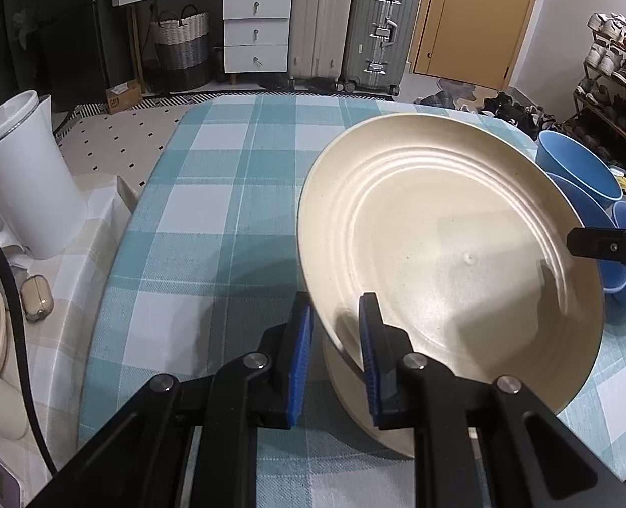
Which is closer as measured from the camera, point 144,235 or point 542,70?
point 144,235

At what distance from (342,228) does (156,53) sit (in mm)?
1962

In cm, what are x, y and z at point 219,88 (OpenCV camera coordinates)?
(-54.4, -91.0, 149.8)

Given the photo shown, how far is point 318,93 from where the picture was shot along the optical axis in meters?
1.49

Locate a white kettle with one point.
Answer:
[23,177]

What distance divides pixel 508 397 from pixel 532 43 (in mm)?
2819

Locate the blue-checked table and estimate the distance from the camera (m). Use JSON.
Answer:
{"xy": [224, 207], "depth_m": 0.331}

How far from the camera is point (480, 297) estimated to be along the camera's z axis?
15.2 cm

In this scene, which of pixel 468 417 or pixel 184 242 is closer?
pixel 468 417

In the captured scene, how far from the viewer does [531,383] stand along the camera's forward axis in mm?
125

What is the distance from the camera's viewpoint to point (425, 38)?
5.504 ft

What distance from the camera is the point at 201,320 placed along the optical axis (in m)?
0.25

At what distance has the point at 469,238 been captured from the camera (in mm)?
169

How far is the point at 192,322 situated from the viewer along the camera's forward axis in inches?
9.71

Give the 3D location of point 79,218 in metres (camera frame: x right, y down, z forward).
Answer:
(-0.381, -0.043, 0.392)

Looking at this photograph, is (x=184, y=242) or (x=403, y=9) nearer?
(x=184, y=242)

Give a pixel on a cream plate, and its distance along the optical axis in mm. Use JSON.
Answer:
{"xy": [451, 258], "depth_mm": 162}

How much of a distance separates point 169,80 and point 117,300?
5.467 feet

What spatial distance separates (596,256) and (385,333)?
0.15 metres

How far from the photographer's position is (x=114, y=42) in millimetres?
1191
